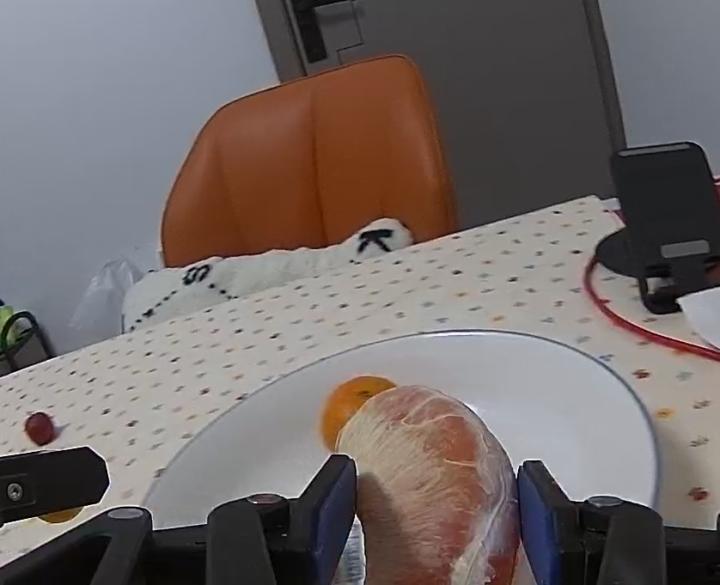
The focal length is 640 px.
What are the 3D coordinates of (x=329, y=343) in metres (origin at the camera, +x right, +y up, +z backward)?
(-0.020, -0.033, -0.425)

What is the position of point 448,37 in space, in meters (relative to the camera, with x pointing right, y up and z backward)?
(0.219, 0.671, -1.583)

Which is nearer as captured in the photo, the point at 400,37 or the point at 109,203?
the point at 400,37

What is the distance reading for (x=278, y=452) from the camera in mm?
294

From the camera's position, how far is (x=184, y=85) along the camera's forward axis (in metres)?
1.643

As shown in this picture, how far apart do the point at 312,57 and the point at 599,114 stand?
2.608 feet

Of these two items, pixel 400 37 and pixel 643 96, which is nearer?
pixel 643 96

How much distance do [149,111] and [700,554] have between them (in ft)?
5.891

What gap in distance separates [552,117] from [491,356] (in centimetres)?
153.3

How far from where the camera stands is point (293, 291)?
54.2 cm

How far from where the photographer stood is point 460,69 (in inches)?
63.54

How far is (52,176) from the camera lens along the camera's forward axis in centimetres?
172.9

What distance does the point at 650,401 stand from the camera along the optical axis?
264 mm

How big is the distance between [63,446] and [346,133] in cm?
54.2

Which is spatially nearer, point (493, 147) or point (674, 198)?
point (674, 198)

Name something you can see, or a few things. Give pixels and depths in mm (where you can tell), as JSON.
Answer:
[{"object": "red cable", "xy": [691, 347]}, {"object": "black phone stand", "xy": [669, 216], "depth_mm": 349}]

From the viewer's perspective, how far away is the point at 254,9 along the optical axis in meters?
1.568

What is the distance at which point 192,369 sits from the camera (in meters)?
0.460
